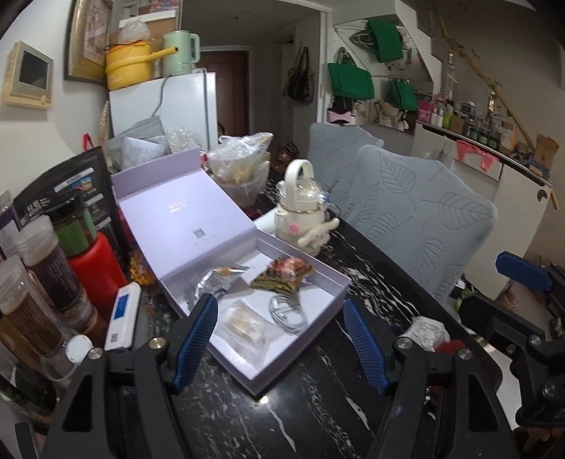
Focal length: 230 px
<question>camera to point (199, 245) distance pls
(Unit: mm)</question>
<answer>It's roughly 391 millimeters from the lens.</answer>
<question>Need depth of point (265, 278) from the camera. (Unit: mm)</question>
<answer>That's 385 millimeters.</answer>
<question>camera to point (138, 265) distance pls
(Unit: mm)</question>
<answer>371 millimeters, roughly.</answer>
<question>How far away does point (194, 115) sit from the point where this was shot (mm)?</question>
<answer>It's roughly 911 millimeters from the lens.</answer>
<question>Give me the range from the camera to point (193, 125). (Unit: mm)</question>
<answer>Approximately 935 millimeters.</answer>
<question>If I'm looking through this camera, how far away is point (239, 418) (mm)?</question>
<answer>Roughly 206 millimeters from the viewpoint.</answer>
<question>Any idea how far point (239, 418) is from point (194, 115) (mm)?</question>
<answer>About 1101 millimeters apart.</answer>
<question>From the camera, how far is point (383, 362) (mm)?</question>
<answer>The depth is 64 millimeters.</answer>
